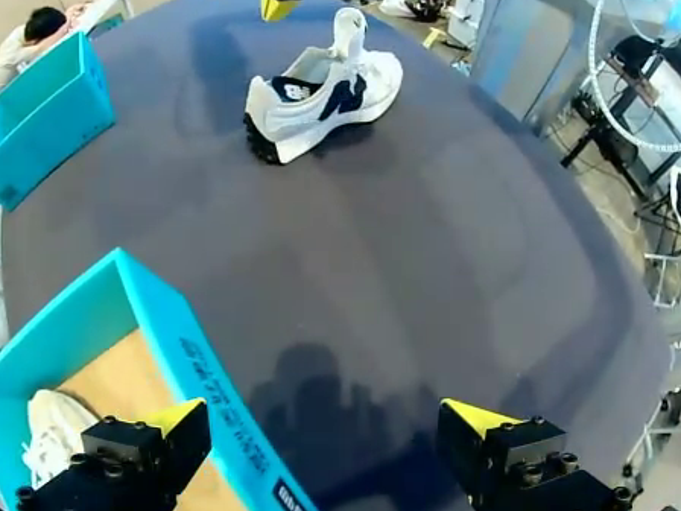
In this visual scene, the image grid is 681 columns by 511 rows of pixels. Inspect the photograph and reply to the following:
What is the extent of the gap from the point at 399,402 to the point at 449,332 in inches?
3.93

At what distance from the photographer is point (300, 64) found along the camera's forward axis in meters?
0.39

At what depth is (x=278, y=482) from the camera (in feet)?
0.74

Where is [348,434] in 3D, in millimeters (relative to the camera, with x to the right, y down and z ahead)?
(10, 188, 302)

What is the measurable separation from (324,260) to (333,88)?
22.4cm

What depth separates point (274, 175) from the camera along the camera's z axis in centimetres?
42.4

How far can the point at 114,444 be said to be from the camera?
54 millimetres

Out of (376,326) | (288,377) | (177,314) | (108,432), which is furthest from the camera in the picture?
(376,326)

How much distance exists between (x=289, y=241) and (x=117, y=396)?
11.43 inches

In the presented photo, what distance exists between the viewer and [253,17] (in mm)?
632

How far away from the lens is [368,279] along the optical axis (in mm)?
373

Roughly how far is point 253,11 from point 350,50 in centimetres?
53.9

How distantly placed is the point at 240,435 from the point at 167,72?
685mm

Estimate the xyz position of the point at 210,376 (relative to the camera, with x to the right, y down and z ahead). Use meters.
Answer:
(-0.119, 0.109, 0.262)

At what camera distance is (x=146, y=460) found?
56 mm

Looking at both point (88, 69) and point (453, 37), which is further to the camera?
point (453, 37)

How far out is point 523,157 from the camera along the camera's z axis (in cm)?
47.6

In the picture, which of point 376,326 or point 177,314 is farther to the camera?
point 376,326

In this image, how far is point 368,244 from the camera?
39.1cm

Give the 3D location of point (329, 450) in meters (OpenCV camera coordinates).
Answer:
(-0.010, 0.205, 0.294)

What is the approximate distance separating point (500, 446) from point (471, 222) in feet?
1.27

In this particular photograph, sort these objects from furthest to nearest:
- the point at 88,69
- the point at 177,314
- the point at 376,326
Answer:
the point at 88,69 → the point at 376,326 → the point at 177,314

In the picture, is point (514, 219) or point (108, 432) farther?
point (514, 219)
